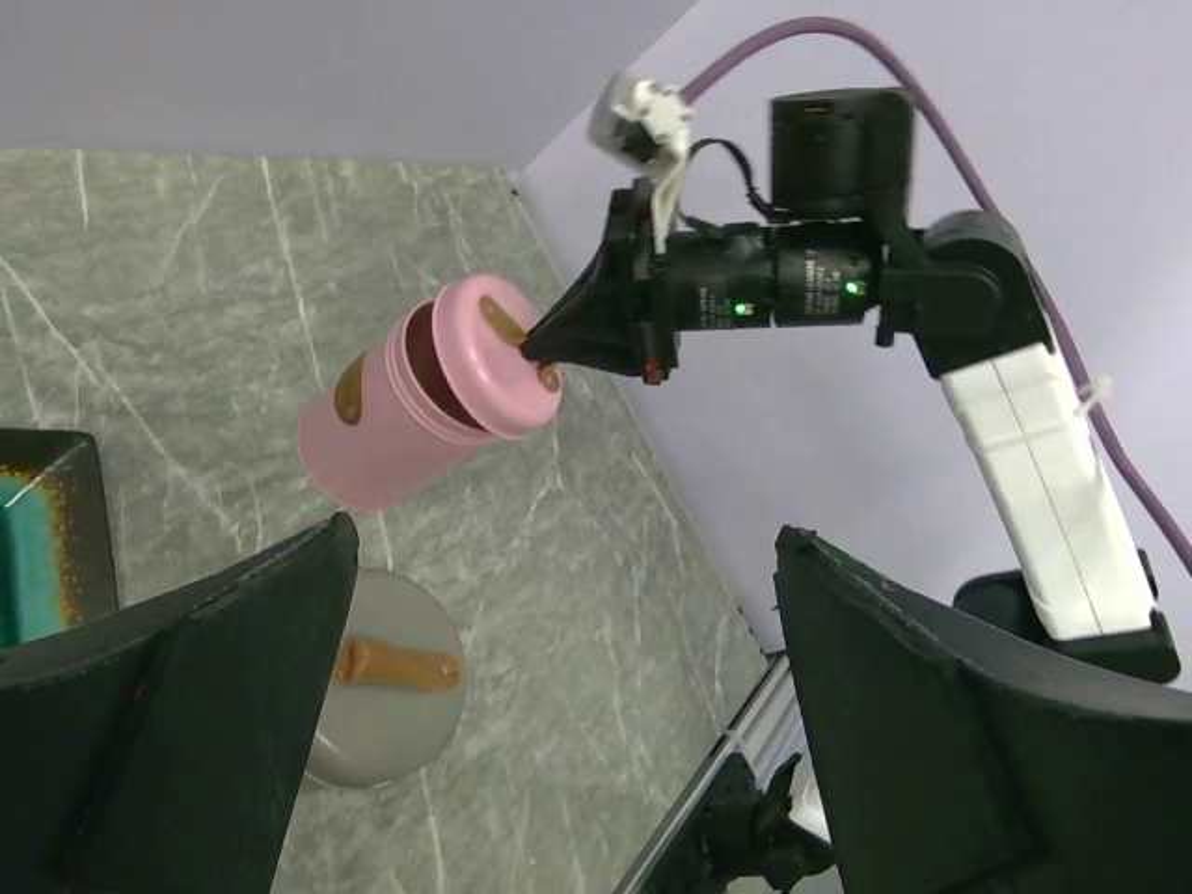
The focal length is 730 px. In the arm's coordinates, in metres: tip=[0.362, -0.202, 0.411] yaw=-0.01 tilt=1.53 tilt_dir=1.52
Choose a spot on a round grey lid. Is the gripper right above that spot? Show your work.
Round grey lid: at (379, 734)
Where the gripper would land: (75, 798)
Error right in the picture ~ 0.086 m
Error up in the picture ~ 0.020 m
Picture right, in the arm's axes = (cos(yaw), sin(yaw)) = (cos(-0.01), sin(-0.01)) = (1.000, -0.010)
Picture up, in the arm's axes = (-sin(yaw), cos(yaw)) = (0.010, 1.000)
Move = error right * picture right + error up * picture up = 0.086 * (1.000, -0.010) + 0.020 * (0.010, 1.000) = (0.086, 0.019) m
New position = tip + move = (0.362, -0.202) + (0.086, 0.019) = (0.448, -0.183) m
Distance to move = sqrt(0.086**2 + 0.019**2) = 0.088 m
Lined up (within 0.02 m)? 0.088 >= 0.02, so no
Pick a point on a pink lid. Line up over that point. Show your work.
Pink lid: at (494, 382)
Where the gripper would land: (75, 798)
Error right in the picture ~ 0.096 m
Error up in the picture ~ 0.219 m
Picture right, in the arm's axes = (cos(yaw), sin(yaw)) = (cos(-0.01), sin(-0.01)) = (1.000, -0.010)
Picture up, in the arm's axes = (-sin(yaw), cos(yaw)) = (0.010, 1.000)
Move = error right * picture right + error up * picture up = 0.096 * (1.000, -0.010) + 0.219 * (0.010, 1.000) = (0.098, 0.218) m
New position = tip + move = (0.362, -0.202) + (0.098, 0.218) = (0.460, 0.016) m
Distance to move = sqrt(0.098**2 + 0.218**2) = 0.239 m
Lined up before moving (within 0.02 m)? 0.239 >= 0.02, so no
